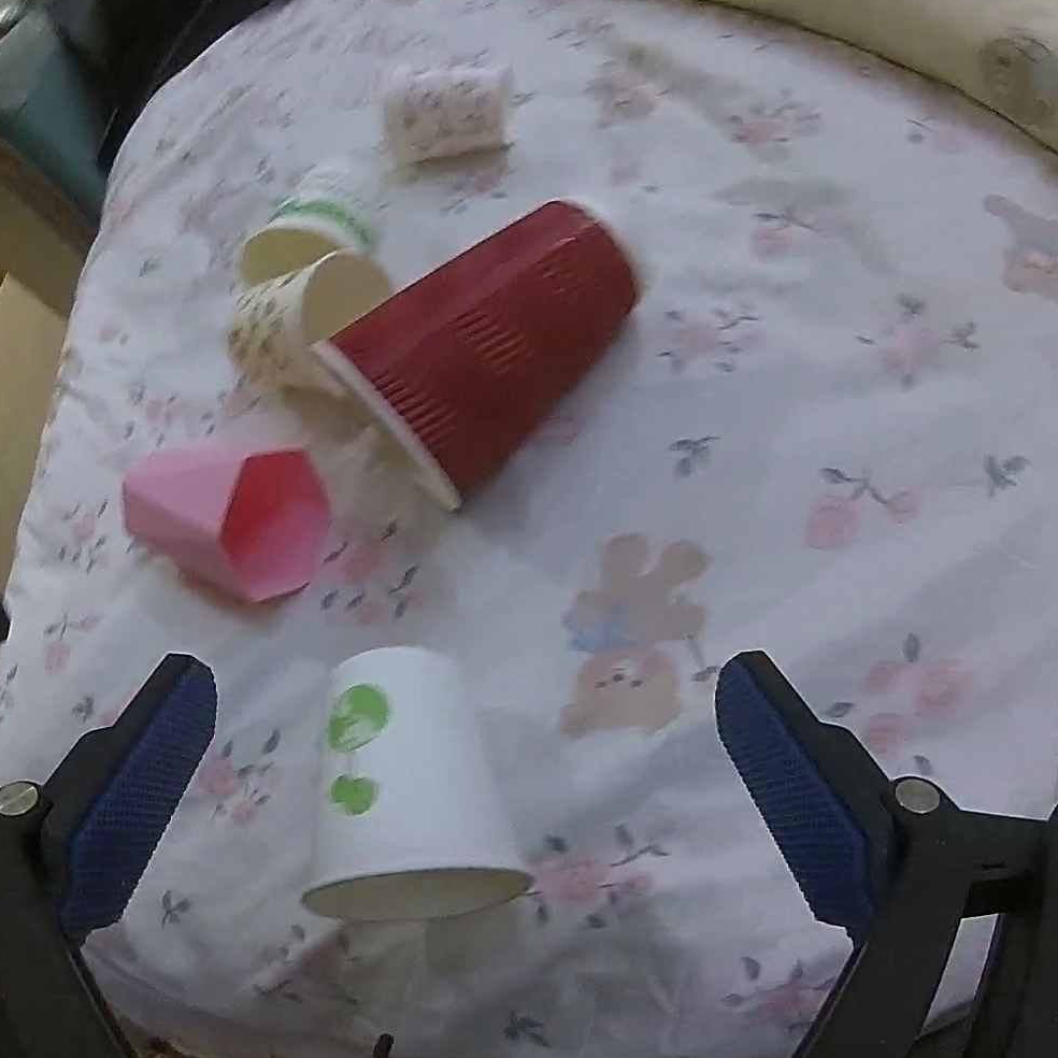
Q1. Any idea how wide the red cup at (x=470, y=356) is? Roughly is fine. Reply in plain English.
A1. The physical width of the red cup at (x=470, y=356) comes out to 7cm.

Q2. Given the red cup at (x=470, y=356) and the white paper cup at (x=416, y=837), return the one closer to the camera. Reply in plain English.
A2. The nearer to the camera, of the red cup at (x=470, y=356) and the white paper cup at (x=416, y=837), is the white paper cup.

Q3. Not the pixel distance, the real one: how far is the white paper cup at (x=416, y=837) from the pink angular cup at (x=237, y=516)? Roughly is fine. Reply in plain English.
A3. Going straight from the white paper cup at (x=416, y=837) to the pink angular cup at (x=237, y=516) covers 15cm.

